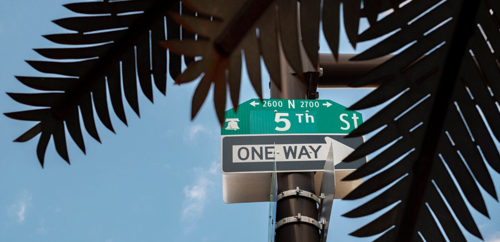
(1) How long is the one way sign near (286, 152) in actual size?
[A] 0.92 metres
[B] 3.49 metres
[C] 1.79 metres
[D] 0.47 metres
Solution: A
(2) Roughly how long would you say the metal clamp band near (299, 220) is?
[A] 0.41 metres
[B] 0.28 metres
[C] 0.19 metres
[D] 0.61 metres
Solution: B
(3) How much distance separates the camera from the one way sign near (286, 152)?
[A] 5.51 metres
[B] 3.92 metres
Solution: B
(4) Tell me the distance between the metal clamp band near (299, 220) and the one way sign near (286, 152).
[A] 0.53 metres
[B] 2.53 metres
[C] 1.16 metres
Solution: A
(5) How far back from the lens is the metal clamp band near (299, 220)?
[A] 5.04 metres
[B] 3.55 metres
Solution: B
